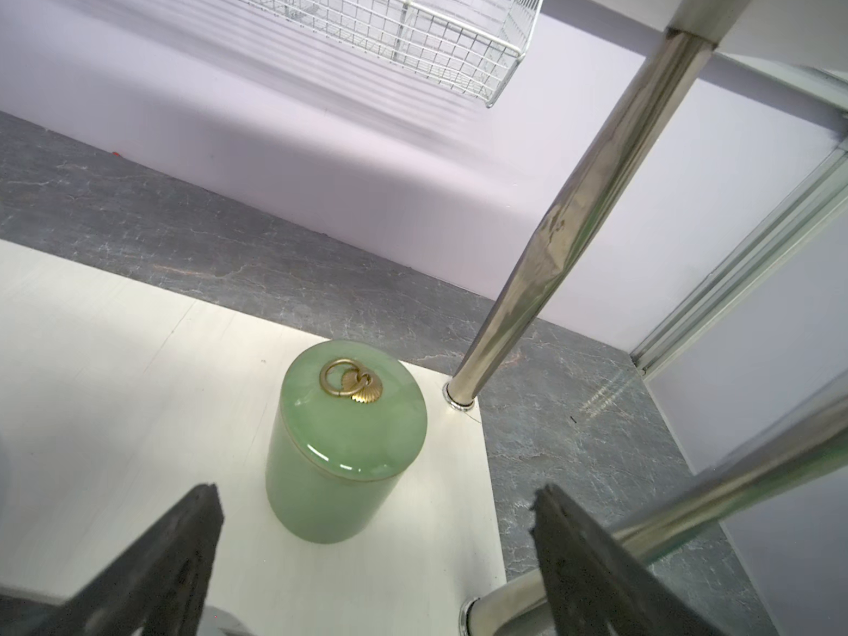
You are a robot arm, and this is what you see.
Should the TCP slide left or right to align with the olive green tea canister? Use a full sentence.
To bring the tool in line with the olive green tea canister, nudge it left.

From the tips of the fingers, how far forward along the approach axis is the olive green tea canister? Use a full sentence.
The fingertips would draw level with the olive green tea canister after a forward move of 6.5 cm.

